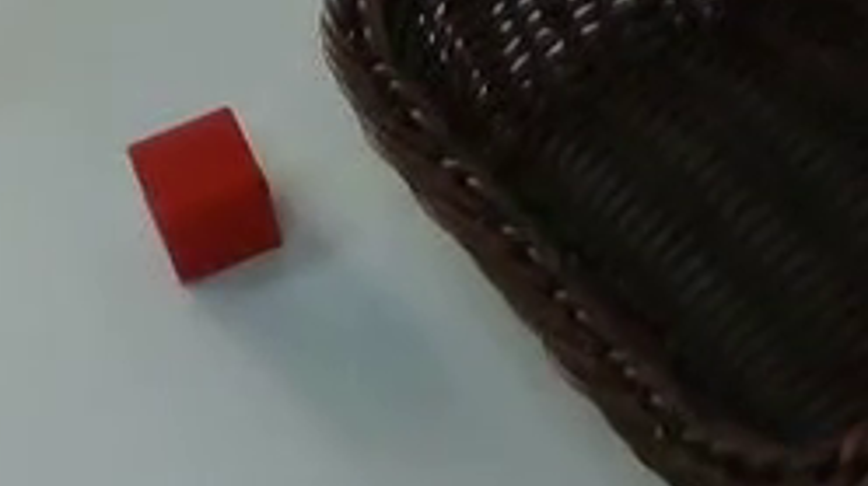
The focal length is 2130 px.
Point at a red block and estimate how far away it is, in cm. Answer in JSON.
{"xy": [201, 180], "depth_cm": 53.9}
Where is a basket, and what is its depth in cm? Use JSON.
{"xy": [638, 54], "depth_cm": 56.8}
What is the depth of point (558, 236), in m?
0.542
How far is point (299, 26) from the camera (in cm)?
60.5
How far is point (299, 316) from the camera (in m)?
0.548
